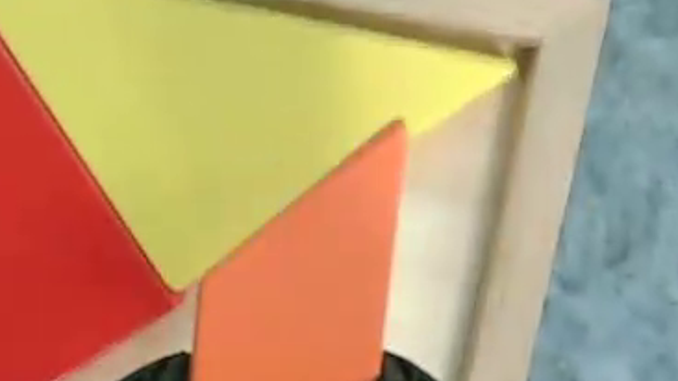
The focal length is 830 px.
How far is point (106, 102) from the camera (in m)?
0.14
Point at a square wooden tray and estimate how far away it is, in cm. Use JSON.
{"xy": [488, 176], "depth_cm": 14.4}
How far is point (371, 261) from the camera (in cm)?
11.0
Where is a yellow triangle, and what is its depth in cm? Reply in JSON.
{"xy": [208, 108], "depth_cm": 13.8}
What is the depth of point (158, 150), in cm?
13.9
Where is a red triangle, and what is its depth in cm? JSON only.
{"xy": [26, 278], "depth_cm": 14.3}
